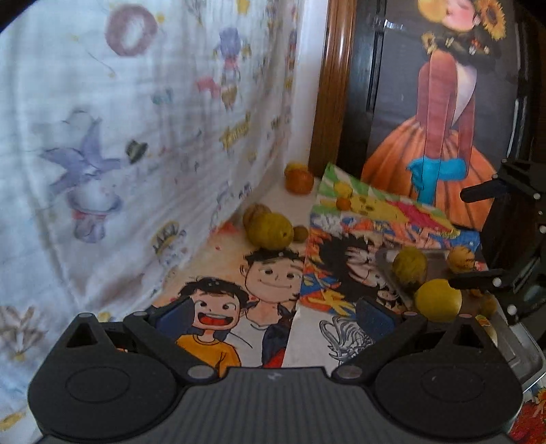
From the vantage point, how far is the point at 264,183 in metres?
0.535

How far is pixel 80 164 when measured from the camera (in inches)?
3.76

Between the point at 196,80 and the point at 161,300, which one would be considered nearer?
the point at 196,80

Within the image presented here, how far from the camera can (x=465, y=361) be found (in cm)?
5.1

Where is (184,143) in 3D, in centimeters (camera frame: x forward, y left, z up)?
(17.5, 7.0, 7.1)

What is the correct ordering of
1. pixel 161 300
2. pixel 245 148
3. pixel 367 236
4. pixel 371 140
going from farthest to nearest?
pixel 371 140, pixel 367 236, pixel 245 148, pixel 161 300

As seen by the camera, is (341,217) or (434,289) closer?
(434,289)

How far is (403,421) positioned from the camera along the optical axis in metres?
0.038

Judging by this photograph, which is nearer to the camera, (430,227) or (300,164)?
(430,227)

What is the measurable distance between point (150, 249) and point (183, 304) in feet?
0.232

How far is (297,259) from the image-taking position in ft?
1.154

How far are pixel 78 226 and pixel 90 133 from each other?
0.162ft

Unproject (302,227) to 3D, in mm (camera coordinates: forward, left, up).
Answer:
(391, -42, 15)

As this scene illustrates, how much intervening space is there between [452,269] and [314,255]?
0.783 ft

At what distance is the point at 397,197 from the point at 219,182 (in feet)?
1.877

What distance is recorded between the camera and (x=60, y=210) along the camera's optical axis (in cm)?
9.1

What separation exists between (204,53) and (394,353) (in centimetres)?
22.2

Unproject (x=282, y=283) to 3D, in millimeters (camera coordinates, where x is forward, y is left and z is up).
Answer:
(302, -8, -56)

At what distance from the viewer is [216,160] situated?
9.10 inches

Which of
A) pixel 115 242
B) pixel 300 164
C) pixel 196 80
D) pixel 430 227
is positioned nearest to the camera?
pixel 115 242

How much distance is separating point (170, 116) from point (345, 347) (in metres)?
0.243

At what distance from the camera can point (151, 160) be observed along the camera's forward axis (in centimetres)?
14.7

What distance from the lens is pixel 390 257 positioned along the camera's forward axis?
0.367 metres
